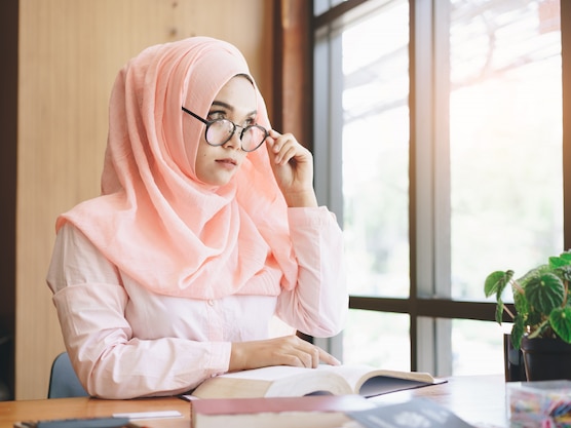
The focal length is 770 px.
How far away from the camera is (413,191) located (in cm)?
261

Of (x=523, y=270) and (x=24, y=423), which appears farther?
(x=523, y=270)

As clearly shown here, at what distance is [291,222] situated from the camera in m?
1.82

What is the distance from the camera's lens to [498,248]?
2357mm

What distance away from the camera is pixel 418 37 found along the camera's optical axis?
8.70ft

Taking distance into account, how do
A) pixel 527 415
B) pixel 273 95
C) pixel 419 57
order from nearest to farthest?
pixel 527 415
pixel 419 57
pixel 273 95

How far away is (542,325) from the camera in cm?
110

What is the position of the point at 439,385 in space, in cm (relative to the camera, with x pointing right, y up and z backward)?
(27, -30, -136)

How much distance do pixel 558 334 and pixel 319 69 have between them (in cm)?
235

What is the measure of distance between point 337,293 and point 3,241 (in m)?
1.66

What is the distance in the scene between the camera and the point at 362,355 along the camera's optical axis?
2991 millimetres

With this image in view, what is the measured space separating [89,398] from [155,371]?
0.12m

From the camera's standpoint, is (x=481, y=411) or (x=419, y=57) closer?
(x=481, y=411)

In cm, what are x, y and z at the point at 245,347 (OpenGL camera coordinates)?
(-7, -25, -143)

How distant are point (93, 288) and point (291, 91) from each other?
1886mm

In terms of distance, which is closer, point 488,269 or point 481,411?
point 481,411

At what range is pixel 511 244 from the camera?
7.55 feet

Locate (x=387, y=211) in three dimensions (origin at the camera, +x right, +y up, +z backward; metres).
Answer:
(0.38, 0.01, -2.85)

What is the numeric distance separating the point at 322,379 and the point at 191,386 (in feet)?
1.08

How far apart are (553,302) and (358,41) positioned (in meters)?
2.19

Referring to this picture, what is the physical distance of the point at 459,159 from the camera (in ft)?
8.29

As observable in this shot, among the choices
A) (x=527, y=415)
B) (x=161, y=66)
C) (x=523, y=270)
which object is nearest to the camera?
(x=527, y=415)

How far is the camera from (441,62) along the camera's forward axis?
8.52 feet
